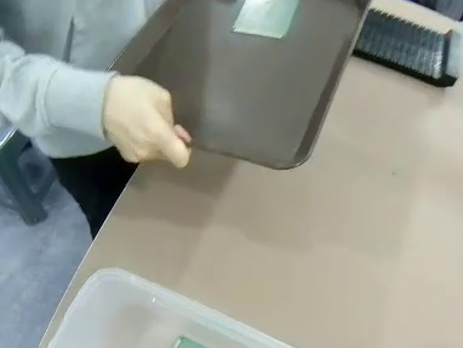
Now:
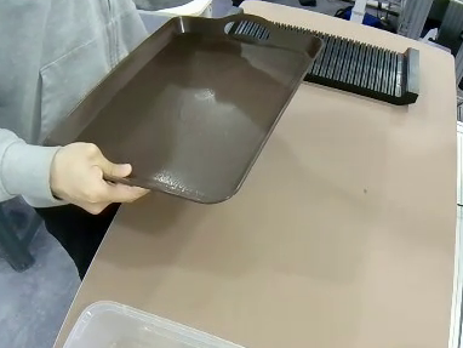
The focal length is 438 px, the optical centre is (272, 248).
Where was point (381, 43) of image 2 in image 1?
[422, 21]
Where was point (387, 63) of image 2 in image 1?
[427, 42]
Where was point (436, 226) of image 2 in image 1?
out of view
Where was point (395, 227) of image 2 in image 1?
[422, 214]
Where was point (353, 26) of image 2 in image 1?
[394, 0]
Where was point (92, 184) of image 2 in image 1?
moved
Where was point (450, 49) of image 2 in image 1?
out of view
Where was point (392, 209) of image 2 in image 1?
[420, 195]
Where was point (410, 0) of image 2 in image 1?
out of view
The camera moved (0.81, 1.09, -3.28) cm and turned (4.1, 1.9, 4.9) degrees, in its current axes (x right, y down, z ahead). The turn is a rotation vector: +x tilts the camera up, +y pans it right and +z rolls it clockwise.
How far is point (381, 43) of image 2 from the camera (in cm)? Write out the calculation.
In image 1: (422, 21)
Lens distortion: too large to triangulate
Depth ≈ 100.7 cm
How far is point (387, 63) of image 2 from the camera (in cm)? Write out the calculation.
In image 1: (427, 42)
Lens distortion: too large to triangulate
Depth ≈ 95.1 cm
